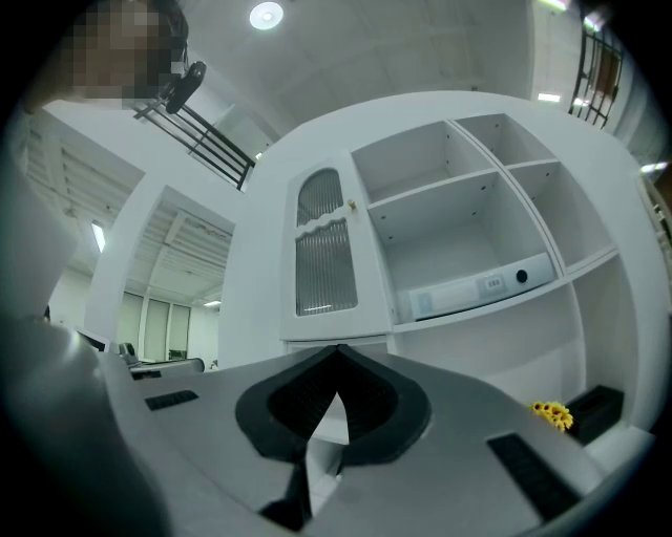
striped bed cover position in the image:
Can't see any striped bed cover.
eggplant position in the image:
Eggplant not visible.
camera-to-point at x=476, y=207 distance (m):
0.41
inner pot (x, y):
Inner pot not found.
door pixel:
x=323, y=253
